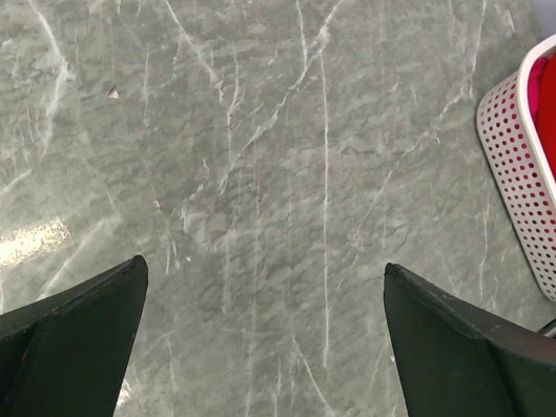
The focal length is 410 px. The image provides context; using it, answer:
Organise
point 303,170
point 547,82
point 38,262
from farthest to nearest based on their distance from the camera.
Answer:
point 547,82, point 303,170, point 38,262

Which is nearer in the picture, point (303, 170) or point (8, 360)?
point (8, 360)

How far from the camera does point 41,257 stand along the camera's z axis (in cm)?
32.5

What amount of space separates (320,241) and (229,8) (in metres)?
0.250

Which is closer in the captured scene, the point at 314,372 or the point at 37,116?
the point at 37,116

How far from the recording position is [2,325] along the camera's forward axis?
3.35 inches

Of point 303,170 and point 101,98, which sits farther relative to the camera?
point 303,170

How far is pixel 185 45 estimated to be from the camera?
1.287 ft

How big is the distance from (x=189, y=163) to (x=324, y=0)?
9.59 inches

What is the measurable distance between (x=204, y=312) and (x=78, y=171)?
0.531ft

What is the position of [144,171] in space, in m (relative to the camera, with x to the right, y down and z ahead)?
(-0.118, -0.032, 0.364)

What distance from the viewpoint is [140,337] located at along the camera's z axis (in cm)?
34.6

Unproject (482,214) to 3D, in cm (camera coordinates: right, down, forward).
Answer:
(25.8, 0.8, 51.4)

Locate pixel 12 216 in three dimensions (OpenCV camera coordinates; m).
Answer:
(-0.209, 0.007, 0.321)

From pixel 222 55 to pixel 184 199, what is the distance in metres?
0.148

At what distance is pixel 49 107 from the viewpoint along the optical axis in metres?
0.342

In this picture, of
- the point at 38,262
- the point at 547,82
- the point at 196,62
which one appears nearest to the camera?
the point at 38,262

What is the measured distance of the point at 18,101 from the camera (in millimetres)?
333

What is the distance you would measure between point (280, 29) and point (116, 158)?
8.48 inches

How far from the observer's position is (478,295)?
0.496 metres

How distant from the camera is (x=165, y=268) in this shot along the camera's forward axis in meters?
0.361

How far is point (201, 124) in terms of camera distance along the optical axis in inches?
15.32

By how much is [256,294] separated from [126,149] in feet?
0.579
